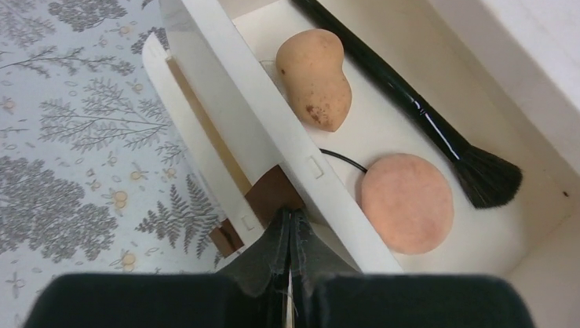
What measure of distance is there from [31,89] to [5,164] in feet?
0.260

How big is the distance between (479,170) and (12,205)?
1.235 feet

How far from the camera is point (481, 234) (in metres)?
0.204

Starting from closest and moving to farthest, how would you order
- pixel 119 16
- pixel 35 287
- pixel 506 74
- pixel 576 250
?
pixel 506 74, pixel 576 250, pixel 35 287, pixel 119 16

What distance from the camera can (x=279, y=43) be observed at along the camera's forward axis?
219 mm

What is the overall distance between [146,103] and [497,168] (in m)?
0.323

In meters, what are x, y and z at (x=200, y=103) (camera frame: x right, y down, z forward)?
(-0.054, -0.036, 0.207)

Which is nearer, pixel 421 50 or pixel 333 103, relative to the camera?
pixel 333 103

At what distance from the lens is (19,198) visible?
30.3 centimetres

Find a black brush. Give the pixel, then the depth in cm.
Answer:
(403, 100), 20.7 cm

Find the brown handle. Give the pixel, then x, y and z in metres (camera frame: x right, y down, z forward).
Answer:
(274, 195), at (-0.007, 0.013, 0.143)

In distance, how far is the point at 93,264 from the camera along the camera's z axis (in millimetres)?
300

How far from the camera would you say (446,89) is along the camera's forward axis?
22.4 centimetres

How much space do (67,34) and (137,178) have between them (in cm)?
17.7

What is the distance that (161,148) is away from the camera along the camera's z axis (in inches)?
13.60

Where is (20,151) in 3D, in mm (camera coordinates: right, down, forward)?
(-252, -11, 316)

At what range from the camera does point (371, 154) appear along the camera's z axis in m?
0.207

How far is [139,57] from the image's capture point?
371 millimetres

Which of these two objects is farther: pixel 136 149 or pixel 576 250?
pixel 136 149
